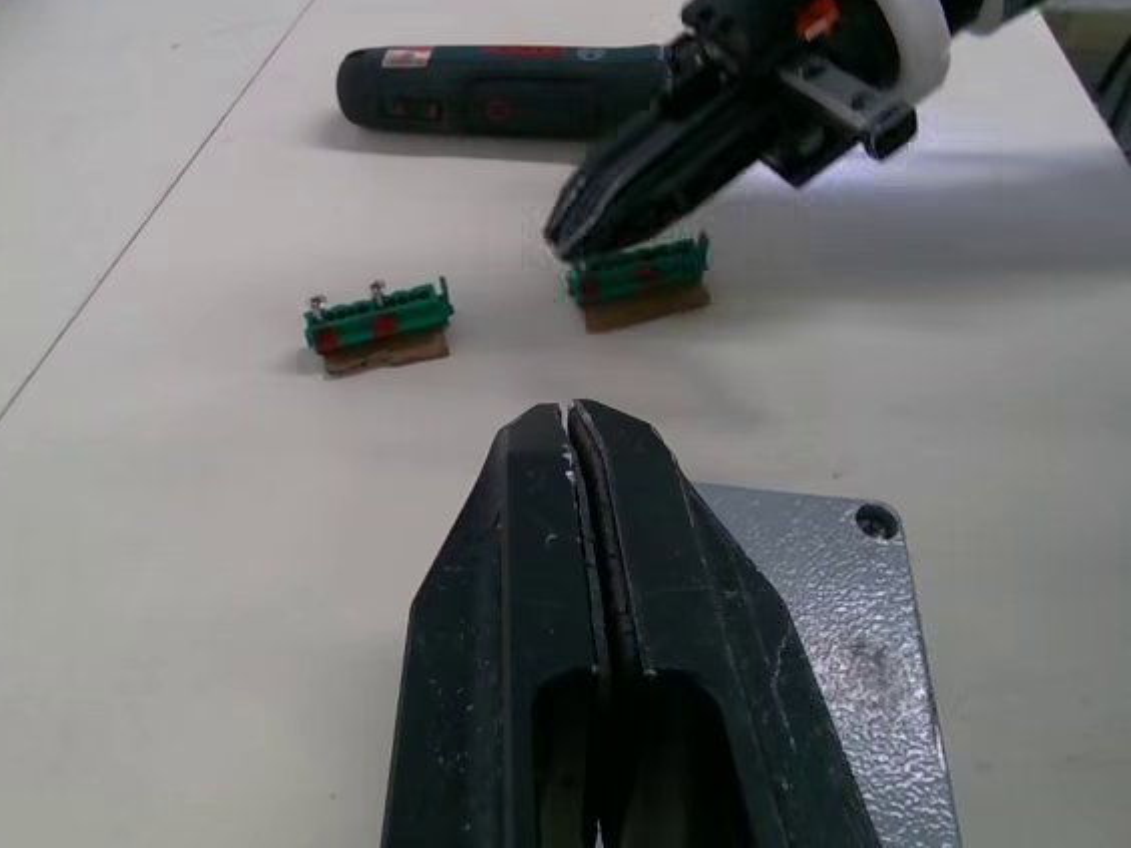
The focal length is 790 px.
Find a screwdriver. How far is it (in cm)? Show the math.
Location: (500, 89)
Opposite edges: (501, 47), (501, 137)
Apparent size = 137 − 47 = 90 px
True size ≈ 3.6 cm
Distance from the camera = focal length × true size / apparent size = 790 × 3.6 / 90 = 31.6 cm
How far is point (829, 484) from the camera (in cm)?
20.8
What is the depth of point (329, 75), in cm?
39.3
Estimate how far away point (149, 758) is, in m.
0.174
